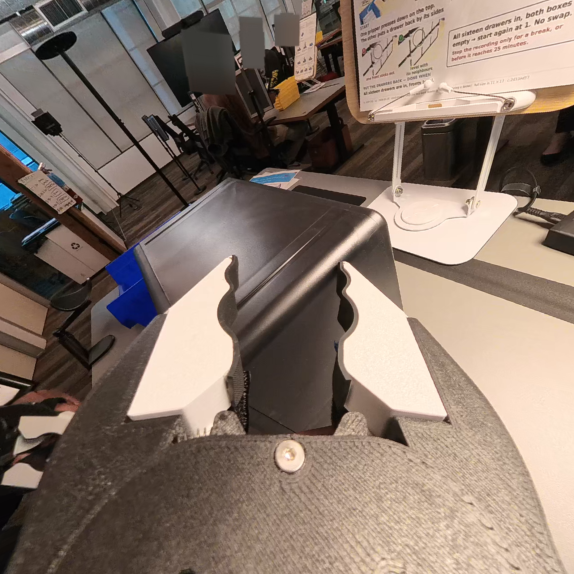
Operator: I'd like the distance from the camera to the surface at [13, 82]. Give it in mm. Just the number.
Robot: 4651
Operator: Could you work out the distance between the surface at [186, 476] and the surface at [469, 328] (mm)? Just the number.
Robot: 340
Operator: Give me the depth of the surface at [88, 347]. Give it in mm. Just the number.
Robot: 2400
